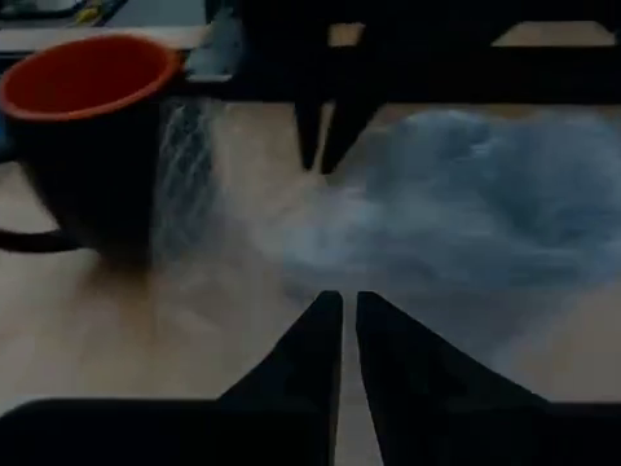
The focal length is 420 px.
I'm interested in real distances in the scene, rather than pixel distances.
Question: What's the length of the vector from point x=25, y=311 to point x=472, y=343?
Answer: 25.1 centimeters.

Question: Who's farther from the camera here, point x=49, y=266 or point x=472, y=343?
Answer: Point x=49, y=266.

Question: Determine whether point x=118, y=44 is located at a distance greater than 60 centimeters from the camera.
Answer: No.

Question: What's the range from the camera to point x=52, y=86?
Answer: 22.4 centimeters.

Question: What's the distance to point x=510, y=350 from the camera position?
Answer: 21.4 centimeters.

Question: Which object has the greater depth, point x=25, y=311 or point x=145, y=391?
Answer: Point x=25, y=311.

Question: distance from point x=118, y=44 to point x=52, y=86?
Answer: 4.2 centimeters.

Question: What's the distance between point x=510, y=350 and point x=145, y=391?
Answer: 18.5 centimeters.

